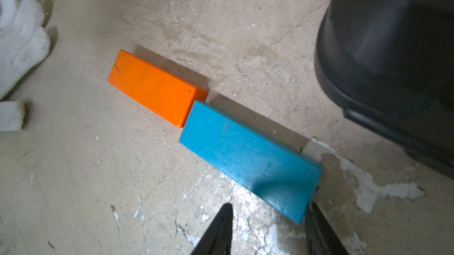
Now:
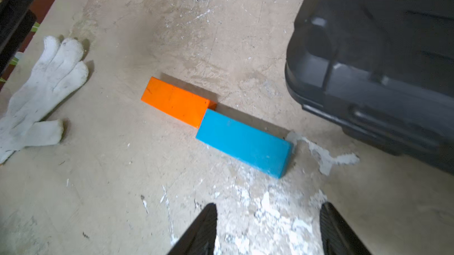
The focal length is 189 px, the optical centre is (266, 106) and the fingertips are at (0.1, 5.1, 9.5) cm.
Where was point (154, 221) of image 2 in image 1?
[127, 241]
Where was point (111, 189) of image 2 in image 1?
[77, 192]
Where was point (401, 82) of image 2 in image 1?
out of view
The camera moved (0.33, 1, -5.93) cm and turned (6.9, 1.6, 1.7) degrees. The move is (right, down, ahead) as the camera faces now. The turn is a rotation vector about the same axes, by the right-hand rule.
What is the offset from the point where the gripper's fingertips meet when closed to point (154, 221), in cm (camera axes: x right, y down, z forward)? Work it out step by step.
Match in image 1: (127, 241)
Lens distortion: small
With the camera's turn undone = (127, 241) rotated by (-6.9, -1.6, -1.7) degrees = (108, 287)
Shift in y = 287 - 221 = 66 px
Pixels from centre = 287 - 106 = 181 px
Depth = (focal length * move down - pixels from centre * move ahead) / shift = (189 * 1 - 181 * (-5.93)) / 66 = (189 - (-1073.33)) / 66 = 1262.33 / 66 = 19.1 cm
Right of the camera ≈ -11.4 cm
Down from the camera ≈ 10.9 cm
From the fingertips = (right, down, depth) - fingertips = (-11.4, 10.9, 19.1) - (0.1, 5.1, 9.5) = (-11.5, 5.8, 9.6) cm
Would the fingertips close on that exact spot? no
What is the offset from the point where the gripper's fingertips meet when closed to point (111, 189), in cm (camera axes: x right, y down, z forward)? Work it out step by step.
Match in image 1: (77, 192)
Lens distortion: small
With the camera's turn undone = (77, 192) rotated by (-6.9, -1.6, -1.7) degrees = (56, 231)
Shift in x = 56 - 111 = -55 px
Pixels from centre = 56 - 266 = -210 px
Depth = (focal length * move right - pixels from centre * move ahead) / shift = (189 * 0.33 - (-210) * (-5.93)) / (-55) = (62.37 - 1245.3) / (-55) = -1182.93 / (-55) = 21.5 cm
Right of the camera ≈ -17.8 cm
Down from the camera ≈ 8.9 cm
From the fingertips = (right, down, depth) - fingertips = (-17.8, 8.9, 21.5) - (0.1, 5.1, 9.5) = (-17.9, 3.8, 12.0) cm
Would the fingertips close on that exact spot? no
